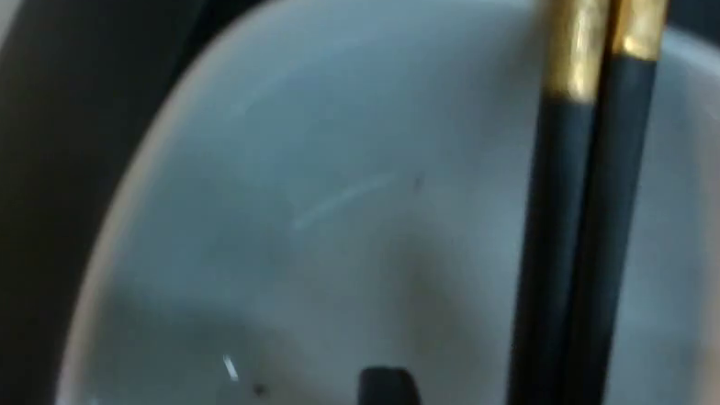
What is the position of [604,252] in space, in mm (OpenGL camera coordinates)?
(37, -7, -128)

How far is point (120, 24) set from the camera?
0.436 feet

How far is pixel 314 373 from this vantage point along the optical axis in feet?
0.52

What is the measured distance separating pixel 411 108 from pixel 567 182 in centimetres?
3.2

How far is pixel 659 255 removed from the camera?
0.498ft

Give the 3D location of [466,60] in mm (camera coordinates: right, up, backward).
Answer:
(18, 24, -143)

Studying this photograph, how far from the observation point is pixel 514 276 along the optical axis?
0.527 feet

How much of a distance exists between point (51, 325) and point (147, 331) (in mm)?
16

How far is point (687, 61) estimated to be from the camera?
13.5cm

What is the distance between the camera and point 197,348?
0.15 metres

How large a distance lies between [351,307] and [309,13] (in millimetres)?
56

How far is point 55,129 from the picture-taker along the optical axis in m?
0.13

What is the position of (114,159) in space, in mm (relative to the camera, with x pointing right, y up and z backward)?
(-39, 7, -131)

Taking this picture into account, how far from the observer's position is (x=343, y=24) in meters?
0.14

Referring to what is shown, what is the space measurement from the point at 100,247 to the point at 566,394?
0.08m

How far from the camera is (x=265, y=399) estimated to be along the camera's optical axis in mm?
159

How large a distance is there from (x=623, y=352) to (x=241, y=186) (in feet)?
0.25
